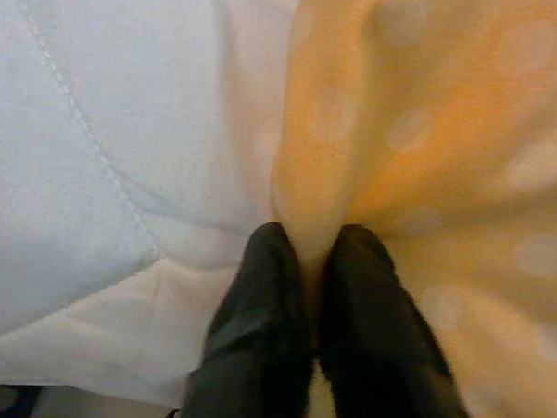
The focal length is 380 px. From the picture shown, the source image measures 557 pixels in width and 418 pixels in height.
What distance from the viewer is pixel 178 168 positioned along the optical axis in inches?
4.05

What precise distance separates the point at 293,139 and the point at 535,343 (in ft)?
0.258

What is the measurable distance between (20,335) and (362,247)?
104mm

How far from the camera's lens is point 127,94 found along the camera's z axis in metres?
0.099

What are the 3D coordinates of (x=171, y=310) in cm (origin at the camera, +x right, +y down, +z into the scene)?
(-3.0, 2.8, 10.6)

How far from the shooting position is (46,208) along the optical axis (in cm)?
10.1

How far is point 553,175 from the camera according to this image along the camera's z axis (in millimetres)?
81

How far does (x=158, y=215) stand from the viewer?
101 millimetres

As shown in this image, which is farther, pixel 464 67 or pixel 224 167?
pixel 224 167

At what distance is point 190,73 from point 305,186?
0.152 feet

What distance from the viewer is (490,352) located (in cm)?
9.5

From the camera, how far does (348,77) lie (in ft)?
0.244

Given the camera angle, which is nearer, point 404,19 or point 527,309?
point 404,19

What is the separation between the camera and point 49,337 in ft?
0.363

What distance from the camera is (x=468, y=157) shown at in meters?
0.084

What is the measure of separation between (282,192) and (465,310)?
57 mm

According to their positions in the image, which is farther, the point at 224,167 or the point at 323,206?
the point at 224,167

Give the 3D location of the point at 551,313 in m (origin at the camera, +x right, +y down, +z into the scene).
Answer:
(0.067, 0.026, 0.092)

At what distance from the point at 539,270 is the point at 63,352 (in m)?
0.133

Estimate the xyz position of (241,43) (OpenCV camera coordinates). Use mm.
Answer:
(-10, -43, 96)
